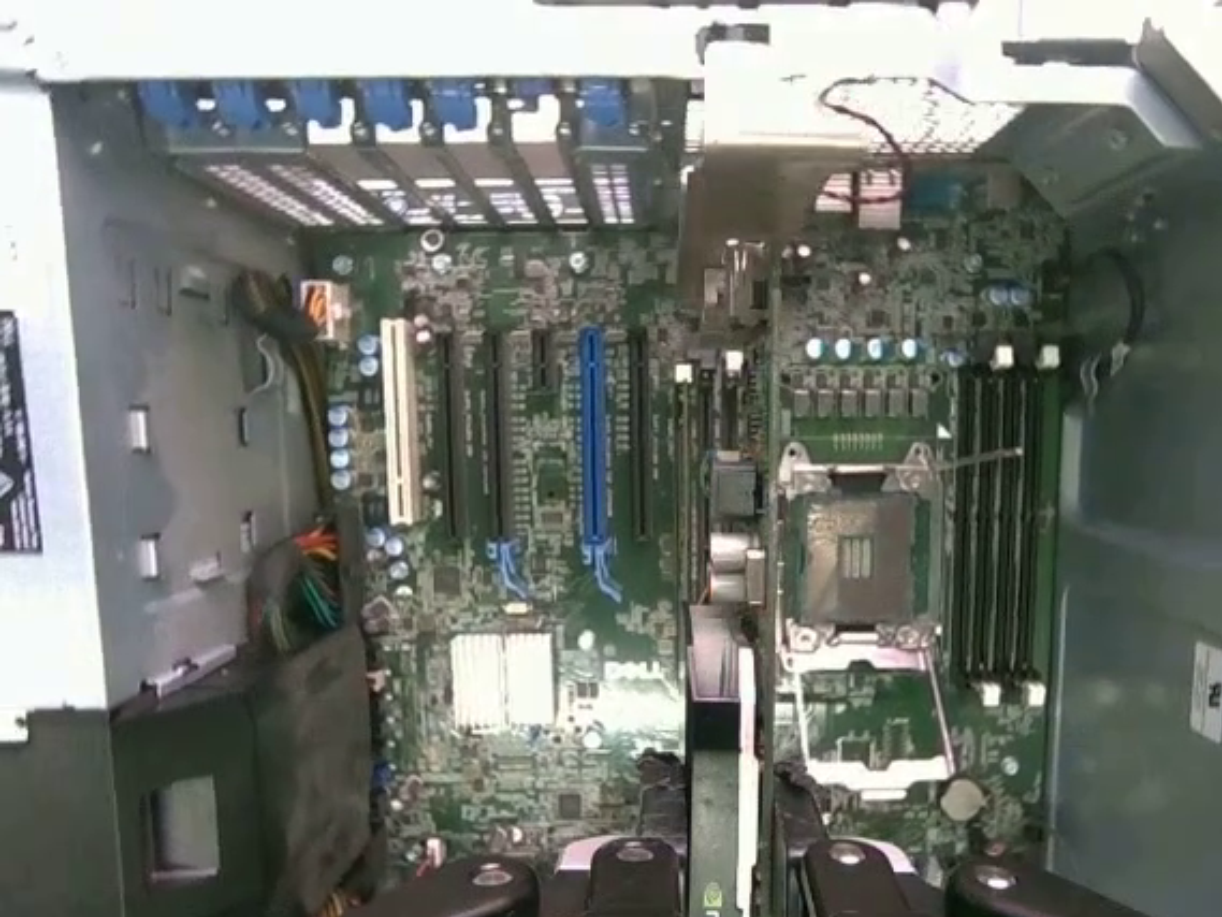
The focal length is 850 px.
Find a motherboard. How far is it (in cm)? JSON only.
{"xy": [570, 456], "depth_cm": 37.0}
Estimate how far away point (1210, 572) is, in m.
0.265
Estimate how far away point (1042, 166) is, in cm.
29.8
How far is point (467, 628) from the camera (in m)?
0.377
